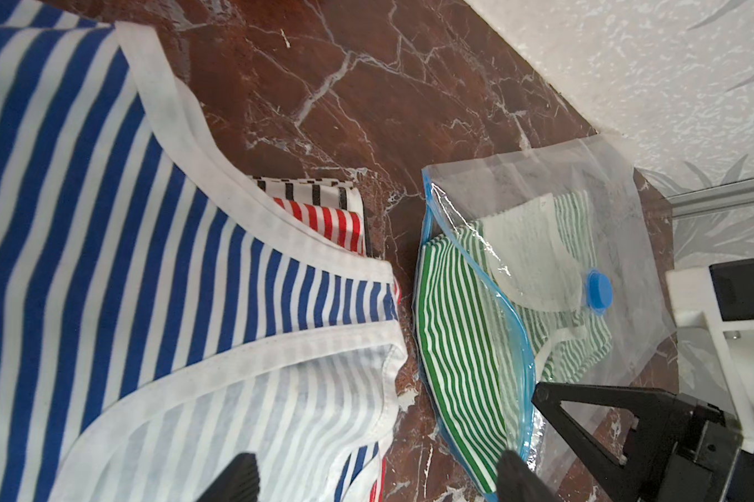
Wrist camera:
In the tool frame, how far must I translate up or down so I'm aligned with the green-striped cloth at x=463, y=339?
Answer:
Down: 10.9 centimetres
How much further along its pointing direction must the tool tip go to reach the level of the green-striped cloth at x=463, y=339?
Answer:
About 18.9 centimetres
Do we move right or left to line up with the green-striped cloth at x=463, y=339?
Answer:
Right
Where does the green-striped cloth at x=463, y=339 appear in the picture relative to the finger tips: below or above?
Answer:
Above
